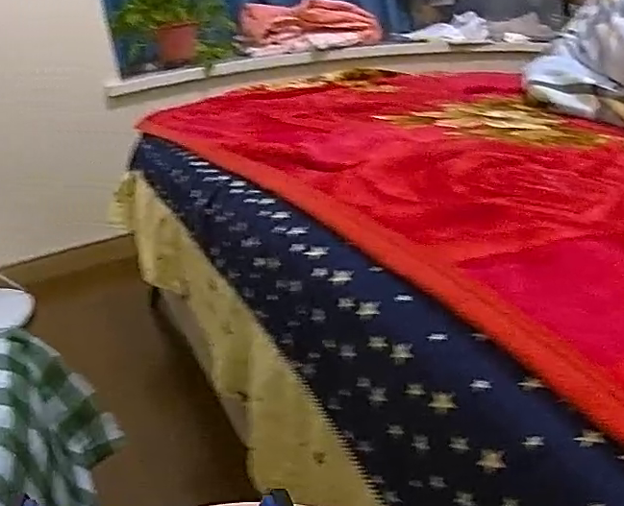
### how far the surface at x=306, y=425 from the surface at x=203, y=31
In metres, please.
Approx. 1.67 meters

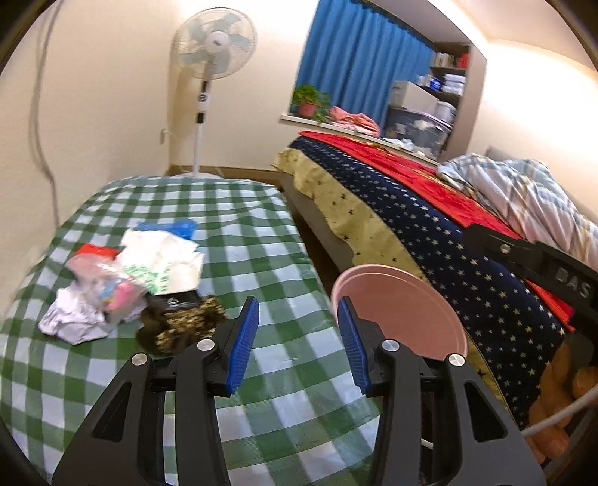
### how far the surface at x=213, y=130 from the surface at x=219, y=86
In metres, please.
Approx. 0.30 meters

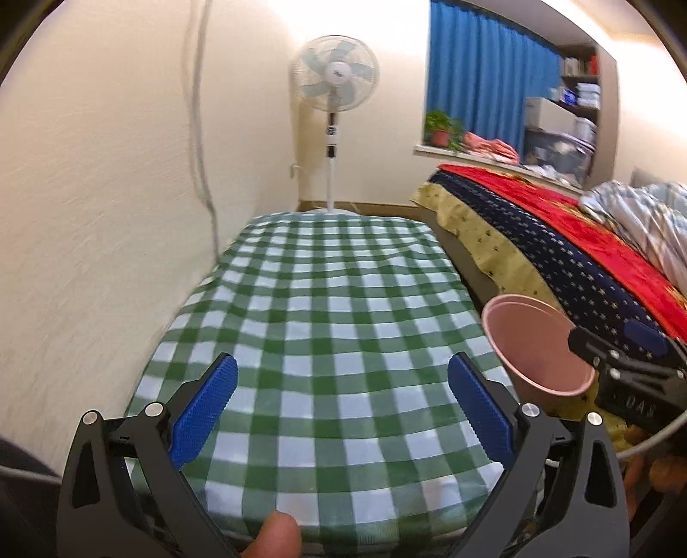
### how far the surface at x=383, y=401 from the surface at x=357, y=444
In metres, please.
Approx. 0.06 meters

